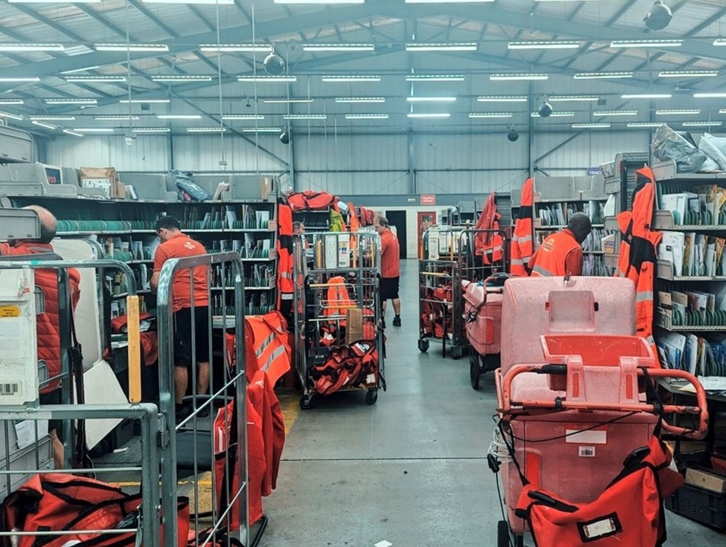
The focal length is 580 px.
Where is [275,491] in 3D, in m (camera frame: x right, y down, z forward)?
(-0.58, 1.45, 3.89)

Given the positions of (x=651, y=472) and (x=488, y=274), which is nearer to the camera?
(x=651, y=472)

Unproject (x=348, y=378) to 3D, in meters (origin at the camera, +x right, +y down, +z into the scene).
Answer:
(-0.14, 1.01, 5.60)

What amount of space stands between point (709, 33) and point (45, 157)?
74.6 feet

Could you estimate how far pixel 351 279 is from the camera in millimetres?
6886

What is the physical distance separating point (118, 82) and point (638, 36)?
14.0m

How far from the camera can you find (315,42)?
11894 mm

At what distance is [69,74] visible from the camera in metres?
16.1

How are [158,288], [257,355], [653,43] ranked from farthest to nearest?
[653,43], [257,355], [158,288]

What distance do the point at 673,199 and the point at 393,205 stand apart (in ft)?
59.5

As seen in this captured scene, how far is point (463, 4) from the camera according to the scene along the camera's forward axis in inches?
528

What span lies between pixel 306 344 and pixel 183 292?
1.38m

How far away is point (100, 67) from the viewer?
660 inches

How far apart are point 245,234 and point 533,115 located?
627 inches

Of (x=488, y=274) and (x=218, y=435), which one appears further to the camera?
(x=488, y=274)

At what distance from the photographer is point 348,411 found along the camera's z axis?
5624 millimetres

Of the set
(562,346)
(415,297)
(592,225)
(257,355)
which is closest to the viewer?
(562,346)

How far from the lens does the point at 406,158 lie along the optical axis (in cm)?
2203

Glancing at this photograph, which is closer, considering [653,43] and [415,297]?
[653,43]

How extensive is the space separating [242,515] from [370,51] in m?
12.5

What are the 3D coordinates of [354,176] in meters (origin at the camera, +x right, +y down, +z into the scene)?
(-0.31, -3.73, 22.12)

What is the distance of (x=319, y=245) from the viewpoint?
6118 millimetres

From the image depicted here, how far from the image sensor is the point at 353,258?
6.70 meters
